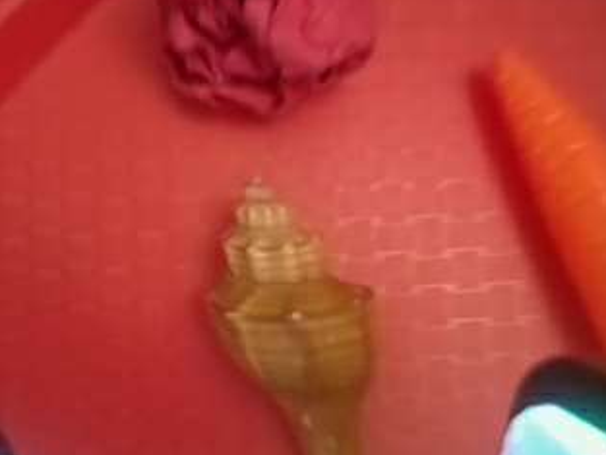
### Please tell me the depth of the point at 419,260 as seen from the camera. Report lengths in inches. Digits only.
5.8

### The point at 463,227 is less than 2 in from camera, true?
No.

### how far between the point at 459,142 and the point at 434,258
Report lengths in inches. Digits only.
1.1

